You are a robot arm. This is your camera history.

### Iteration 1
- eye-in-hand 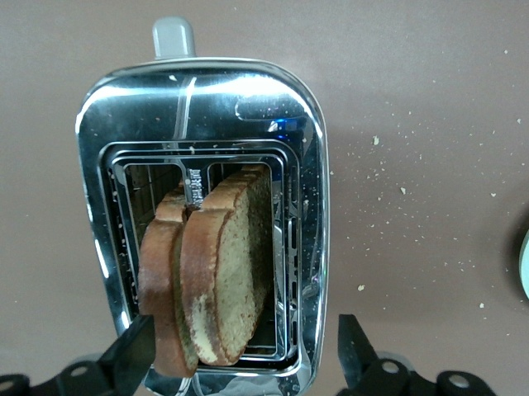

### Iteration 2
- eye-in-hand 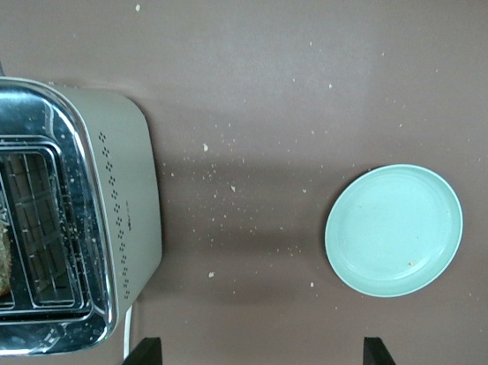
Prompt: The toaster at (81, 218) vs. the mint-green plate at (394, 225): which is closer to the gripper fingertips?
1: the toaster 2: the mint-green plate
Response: 1

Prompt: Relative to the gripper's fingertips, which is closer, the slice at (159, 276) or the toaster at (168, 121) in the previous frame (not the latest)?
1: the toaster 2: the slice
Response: 2

